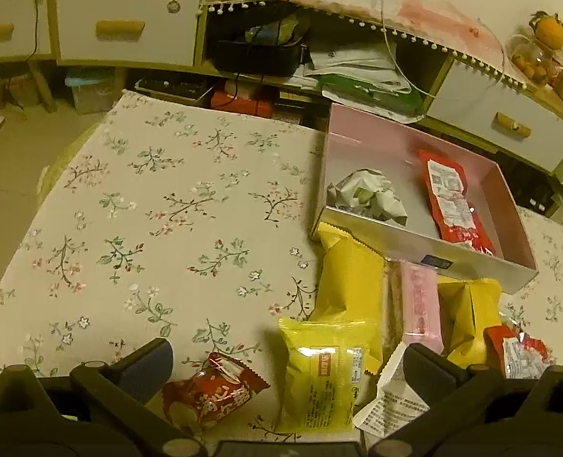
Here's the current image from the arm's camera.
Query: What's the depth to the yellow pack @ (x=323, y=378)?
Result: 20.7 centimeters
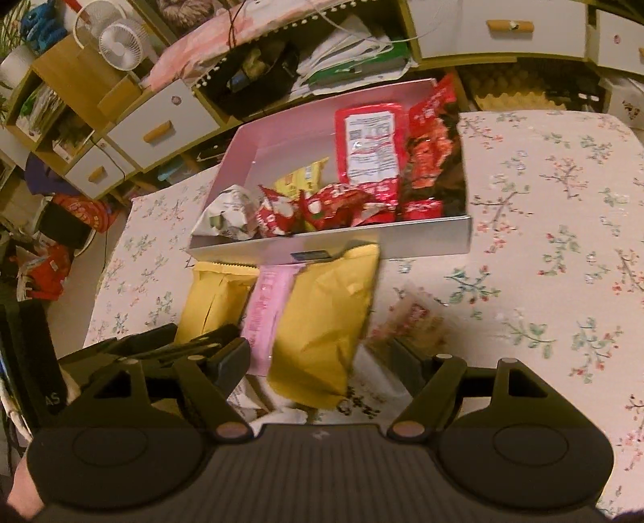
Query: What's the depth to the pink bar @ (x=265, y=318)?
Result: 22.7 centimeters
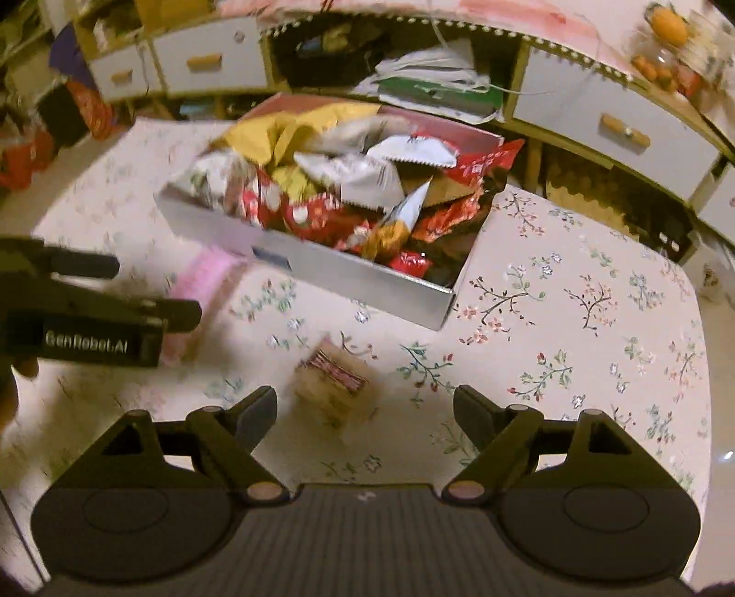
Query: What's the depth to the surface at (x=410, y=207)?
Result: 20.0 centimeters
